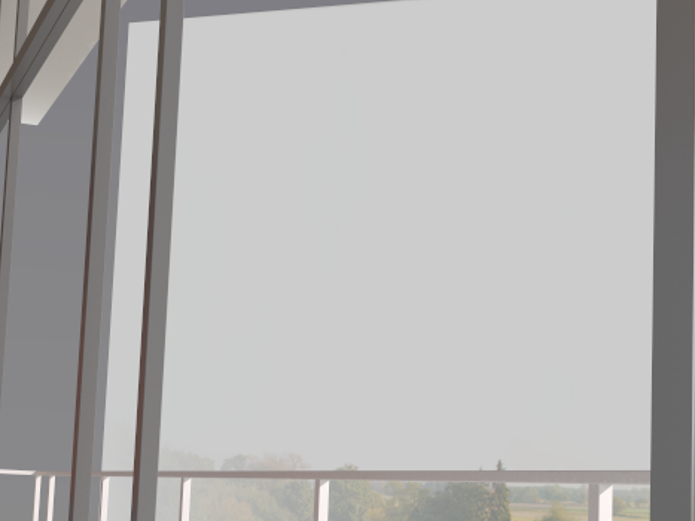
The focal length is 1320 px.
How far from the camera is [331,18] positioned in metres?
25.7

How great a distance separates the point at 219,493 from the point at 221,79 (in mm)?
8086

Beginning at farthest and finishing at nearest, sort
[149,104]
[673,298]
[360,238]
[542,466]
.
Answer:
[149,104], [360,238], [542,466], [673,298]

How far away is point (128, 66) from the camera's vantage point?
26776 mm

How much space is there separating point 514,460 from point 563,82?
6825mm

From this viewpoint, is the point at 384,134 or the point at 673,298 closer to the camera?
the point at 673,298

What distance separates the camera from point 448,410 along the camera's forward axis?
77.6 feet

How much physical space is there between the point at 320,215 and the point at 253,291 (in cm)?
192

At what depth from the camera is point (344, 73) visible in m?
25.4

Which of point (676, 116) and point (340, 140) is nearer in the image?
point (676, 116)

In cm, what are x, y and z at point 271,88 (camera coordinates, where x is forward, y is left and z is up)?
(2578, 148, 332)

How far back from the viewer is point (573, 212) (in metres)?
23.7

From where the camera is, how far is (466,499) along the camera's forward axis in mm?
23261

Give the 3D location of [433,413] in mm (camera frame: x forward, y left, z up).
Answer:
(23714, -1547, -2743)

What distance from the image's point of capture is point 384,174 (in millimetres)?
24799

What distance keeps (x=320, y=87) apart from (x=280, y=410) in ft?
20.4

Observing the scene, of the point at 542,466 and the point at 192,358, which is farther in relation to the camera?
the point at 192,358

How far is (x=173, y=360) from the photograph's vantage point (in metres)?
25.3

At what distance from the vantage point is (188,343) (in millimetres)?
25311

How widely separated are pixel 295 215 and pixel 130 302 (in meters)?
3.75

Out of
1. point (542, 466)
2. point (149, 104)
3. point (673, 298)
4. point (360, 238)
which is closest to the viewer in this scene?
point (673, 298)

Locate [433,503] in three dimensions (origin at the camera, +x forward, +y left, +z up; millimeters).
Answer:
(23412, -1537, -4334)

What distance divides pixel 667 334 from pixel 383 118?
24.2 meters
